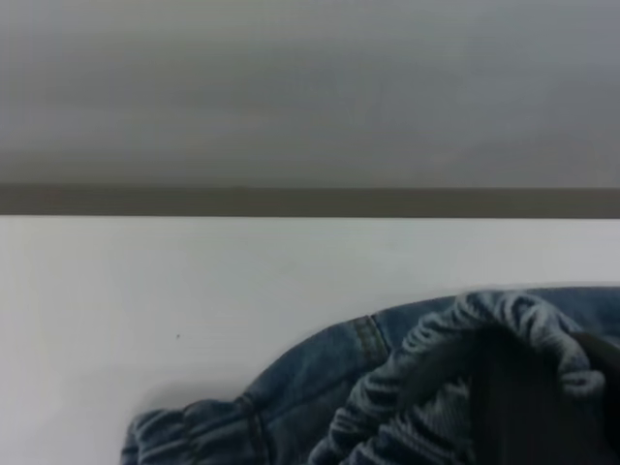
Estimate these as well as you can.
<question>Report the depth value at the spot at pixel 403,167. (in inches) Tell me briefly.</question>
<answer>The depth is 12 inches.</answer>
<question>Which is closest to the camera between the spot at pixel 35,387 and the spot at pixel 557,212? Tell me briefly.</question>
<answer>The spot at pixel 35,387 is the nearer one.</answer>
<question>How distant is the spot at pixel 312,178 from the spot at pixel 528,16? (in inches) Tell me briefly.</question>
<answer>Around 5 inches.</answer>
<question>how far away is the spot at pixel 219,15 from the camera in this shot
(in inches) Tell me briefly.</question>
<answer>The depth is 11 inches.</answer>
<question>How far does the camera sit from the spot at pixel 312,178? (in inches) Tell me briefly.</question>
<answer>Approximately 12 inches.</answer>
